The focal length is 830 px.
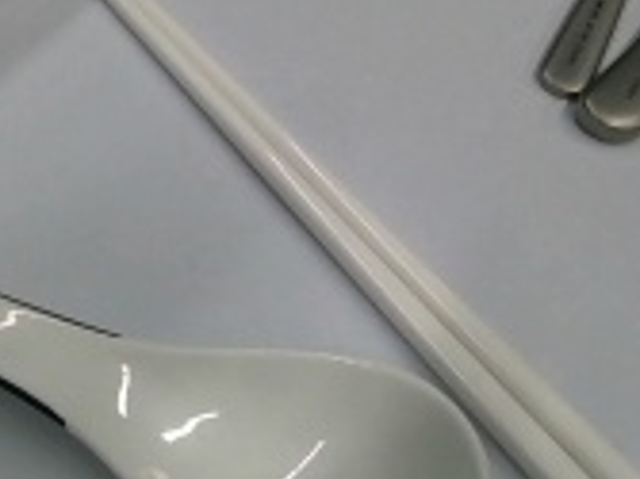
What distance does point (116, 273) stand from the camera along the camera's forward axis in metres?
0.170

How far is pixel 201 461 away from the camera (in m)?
0.145

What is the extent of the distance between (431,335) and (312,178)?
45 mm

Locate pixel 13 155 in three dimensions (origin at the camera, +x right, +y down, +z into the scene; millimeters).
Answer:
(-70, -19, 183)

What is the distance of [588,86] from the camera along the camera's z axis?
0.713 feet

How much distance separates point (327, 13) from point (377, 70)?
0.024 meters

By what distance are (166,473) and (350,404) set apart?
0.034m

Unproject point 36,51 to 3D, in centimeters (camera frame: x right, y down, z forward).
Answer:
(-7.1, -4.7, 20.1)

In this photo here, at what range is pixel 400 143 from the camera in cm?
20.1

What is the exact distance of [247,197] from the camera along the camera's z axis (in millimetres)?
186

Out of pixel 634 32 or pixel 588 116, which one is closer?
pixel 588 116

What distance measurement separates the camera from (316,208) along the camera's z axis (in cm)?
18.6

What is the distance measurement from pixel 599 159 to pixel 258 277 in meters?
0.091

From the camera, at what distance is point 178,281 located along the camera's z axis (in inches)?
6.73

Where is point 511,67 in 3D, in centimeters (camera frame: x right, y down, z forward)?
(5.0, -4.6, 22.2)

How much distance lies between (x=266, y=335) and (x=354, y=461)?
3.2 centimetres

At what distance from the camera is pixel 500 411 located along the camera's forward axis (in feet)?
0.545

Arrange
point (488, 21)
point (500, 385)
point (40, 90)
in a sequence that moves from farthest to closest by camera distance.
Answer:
point (488, 21) → point (40, 90) → point (500, 385)

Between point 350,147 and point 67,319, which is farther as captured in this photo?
point 350,147

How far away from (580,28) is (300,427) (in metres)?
0.143

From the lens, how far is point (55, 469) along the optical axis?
0.147 metres

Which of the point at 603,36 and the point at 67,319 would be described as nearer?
the point at 67,319

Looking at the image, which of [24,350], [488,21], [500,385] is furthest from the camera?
[488,21]
